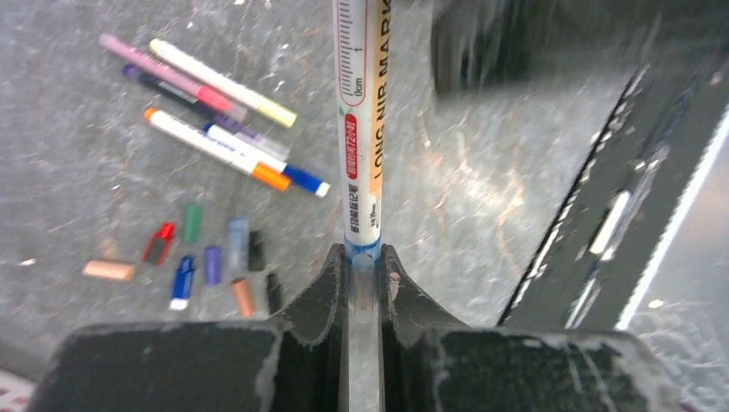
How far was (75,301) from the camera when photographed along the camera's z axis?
11.46 inches

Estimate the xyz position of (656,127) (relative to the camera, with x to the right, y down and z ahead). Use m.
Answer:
(0.298, -0.083, 0.383)

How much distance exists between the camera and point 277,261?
1.046ft

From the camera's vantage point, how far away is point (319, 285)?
10.0 cm

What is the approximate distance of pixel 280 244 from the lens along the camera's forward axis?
12.55 inches

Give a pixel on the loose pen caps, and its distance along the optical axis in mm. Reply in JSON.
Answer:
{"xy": [212, 264], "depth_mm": 301}

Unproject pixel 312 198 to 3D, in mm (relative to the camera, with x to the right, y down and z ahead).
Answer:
(-50, -7, 323)

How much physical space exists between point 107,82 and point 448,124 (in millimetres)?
285

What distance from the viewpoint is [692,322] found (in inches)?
15.69

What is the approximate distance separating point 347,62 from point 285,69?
0.844ft

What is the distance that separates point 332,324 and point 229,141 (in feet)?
0.858

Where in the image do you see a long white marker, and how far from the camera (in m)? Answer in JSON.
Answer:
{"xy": [361, 129], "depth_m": 0.092}

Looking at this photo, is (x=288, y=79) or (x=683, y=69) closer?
(x=288, y=79)

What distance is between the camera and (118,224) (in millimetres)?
295

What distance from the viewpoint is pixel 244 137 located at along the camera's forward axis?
30.9 centimetres

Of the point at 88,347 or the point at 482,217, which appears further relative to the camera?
the point at 482,217

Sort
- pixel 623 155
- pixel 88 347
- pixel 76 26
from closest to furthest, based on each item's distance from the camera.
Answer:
pixel 88 347
pixel 76 26
pixel 623 155

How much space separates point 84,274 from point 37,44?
180 mm

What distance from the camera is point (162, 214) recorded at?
0.301 m
